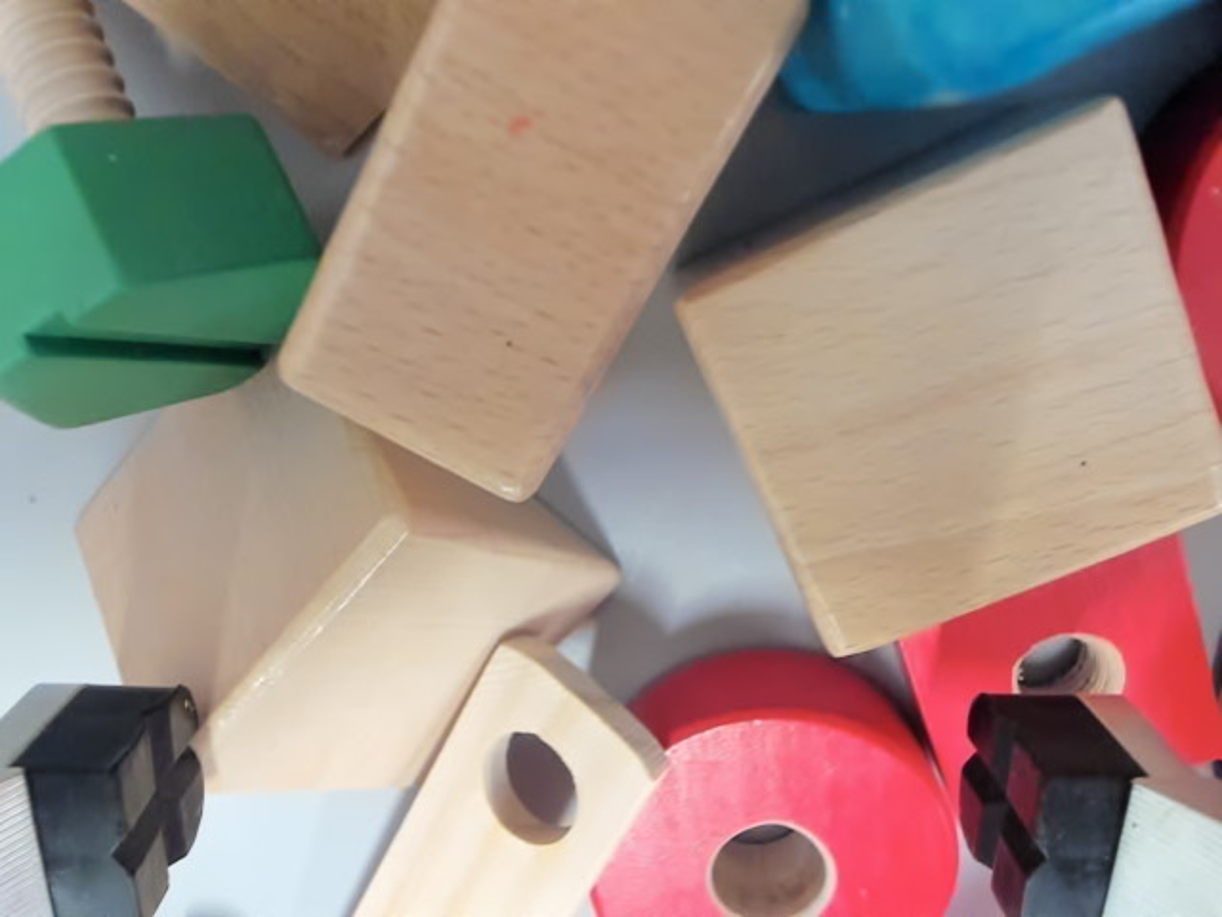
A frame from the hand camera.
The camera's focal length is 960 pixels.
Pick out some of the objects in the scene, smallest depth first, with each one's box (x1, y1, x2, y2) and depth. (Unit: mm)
rectangular wooden block: [281, 0, 806, 501], 70 mm
green wooden bolt: [0, 0, 319, 426], 76 mm
rectangular wooden block: [78, 373, 617, 791], 96 mm
rectangular wooden block: [680, 101, 1222, 655], 97 mm
rectangular wooden block: [126, 0, 435, 153], 103 mm
red round object: [594, 650, 959, 917], 118 mm
rectangular wooden block: [357, 638, 666, 917], 119 mm
red block with hole: [899, 537, 1222, 799], 119 mm

